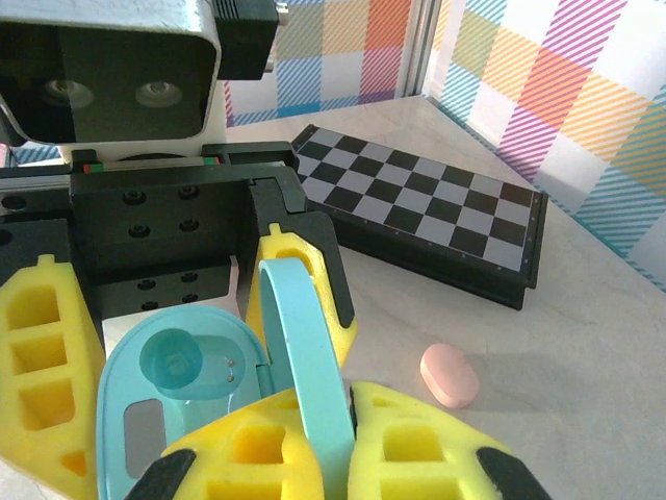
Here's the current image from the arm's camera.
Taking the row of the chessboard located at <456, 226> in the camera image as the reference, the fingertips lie below it.
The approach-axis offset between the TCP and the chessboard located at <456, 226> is 0.386 m.
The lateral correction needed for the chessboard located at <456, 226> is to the right.
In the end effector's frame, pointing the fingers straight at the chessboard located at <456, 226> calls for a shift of 0.150 m right and 0.117 m down.
